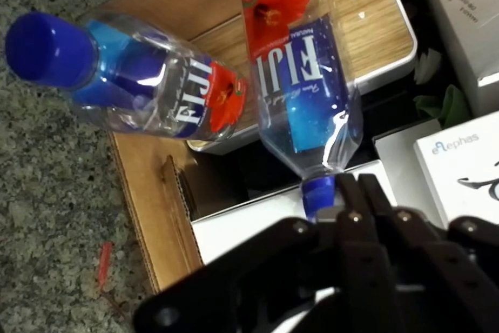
the bottle seen at <146, 86> width, estimated: 6.3 centimeters
the bottle seen at <146, 86> observed depth: 20.8 centimeters
